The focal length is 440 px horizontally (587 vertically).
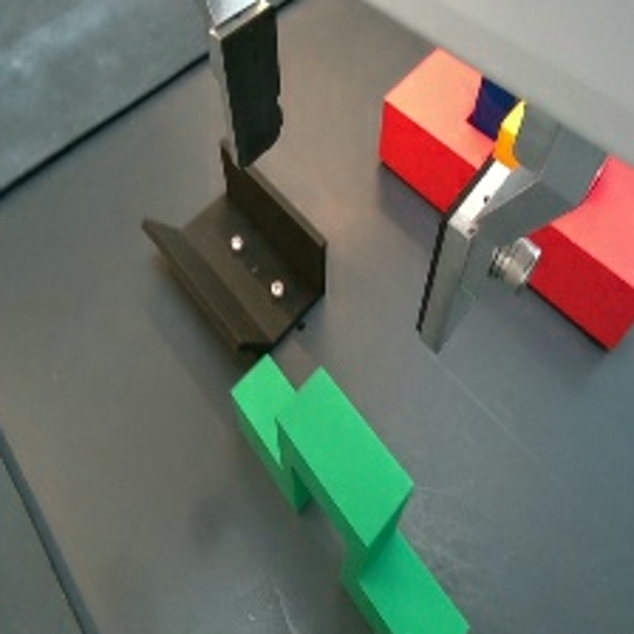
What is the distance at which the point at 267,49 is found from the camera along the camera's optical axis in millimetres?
156

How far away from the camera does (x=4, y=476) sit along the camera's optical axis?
0.940 feet

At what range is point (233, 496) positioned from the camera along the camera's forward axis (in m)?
0.292

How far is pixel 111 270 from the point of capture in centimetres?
37.1

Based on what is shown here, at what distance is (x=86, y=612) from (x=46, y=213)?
10.58 inches

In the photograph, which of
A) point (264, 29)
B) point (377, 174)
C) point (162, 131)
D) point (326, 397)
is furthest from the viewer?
point (162, 131)

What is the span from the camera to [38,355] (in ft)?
1.105

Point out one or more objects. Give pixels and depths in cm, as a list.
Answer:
- board (428, 123): 36.8 cm
- fixture (239, 258): 36.8 cm

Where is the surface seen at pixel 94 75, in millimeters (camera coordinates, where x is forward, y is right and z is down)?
(440, -224, -183)

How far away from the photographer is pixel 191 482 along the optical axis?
0.296 m

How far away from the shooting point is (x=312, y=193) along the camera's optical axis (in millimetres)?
407

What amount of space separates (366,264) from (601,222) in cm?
17.5

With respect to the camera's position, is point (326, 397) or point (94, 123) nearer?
point (326, 397)

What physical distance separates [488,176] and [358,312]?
0.815ft

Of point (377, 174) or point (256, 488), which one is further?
point (377, 174)

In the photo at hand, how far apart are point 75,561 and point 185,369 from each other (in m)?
0.116

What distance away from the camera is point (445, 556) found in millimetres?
276

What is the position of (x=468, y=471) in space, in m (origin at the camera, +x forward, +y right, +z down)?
(0.298, 0.102, 0.078)
